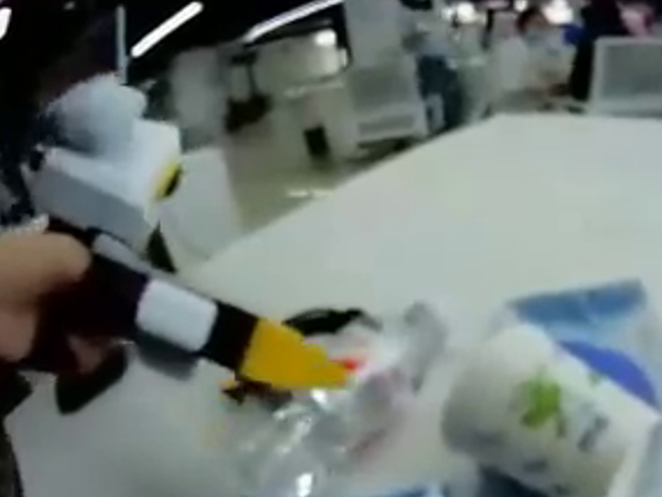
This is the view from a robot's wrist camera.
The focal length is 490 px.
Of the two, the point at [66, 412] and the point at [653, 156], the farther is the point at [653, 156].
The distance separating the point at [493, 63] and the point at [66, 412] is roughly 286 centimetres.
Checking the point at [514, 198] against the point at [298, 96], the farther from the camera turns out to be the point at [298, 96].
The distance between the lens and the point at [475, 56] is 294 centimetres.
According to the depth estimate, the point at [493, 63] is 271 centimetres from the camera.
